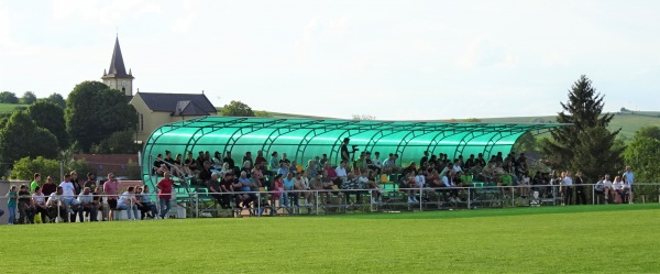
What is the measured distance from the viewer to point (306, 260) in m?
15.1

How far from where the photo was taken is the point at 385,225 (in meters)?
24.8

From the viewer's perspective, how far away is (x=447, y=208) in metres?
36.3

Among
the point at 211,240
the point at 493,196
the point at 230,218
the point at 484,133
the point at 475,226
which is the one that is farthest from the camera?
the point at 484,133

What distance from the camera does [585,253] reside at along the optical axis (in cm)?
1541

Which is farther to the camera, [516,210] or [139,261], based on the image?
[516,210]

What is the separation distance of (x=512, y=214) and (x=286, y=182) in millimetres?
6542

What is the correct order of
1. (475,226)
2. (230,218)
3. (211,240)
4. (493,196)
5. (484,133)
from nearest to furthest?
1. (211,240)
2. (475,226)
3. (230,218)
4. (493,196)
5. (484,133)

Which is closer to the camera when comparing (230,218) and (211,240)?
(211,240)

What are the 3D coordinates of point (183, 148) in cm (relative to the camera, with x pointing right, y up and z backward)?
(-457, -34, -3866)

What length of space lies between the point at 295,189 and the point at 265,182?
133 centimetres

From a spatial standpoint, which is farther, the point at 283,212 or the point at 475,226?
the point at 283,212

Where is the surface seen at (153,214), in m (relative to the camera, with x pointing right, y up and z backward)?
(-4.48, -1.95, -31.50)

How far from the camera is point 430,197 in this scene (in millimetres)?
36000

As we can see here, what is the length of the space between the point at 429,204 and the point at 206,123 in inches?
275

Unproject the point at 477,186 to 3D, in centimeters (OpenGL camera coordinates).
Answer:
(457, -153, -3834)

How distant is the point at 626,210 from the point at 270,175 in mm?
10197

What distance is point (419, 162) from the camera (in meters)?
44.3

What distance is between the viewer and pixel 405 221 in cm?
2664

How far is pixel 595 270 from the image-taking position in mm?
13258

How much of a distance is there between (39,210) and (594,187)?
17.9 m

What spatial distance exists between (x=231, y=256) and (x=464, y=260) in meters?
3.07

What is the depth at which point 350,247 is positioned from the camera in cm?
1747
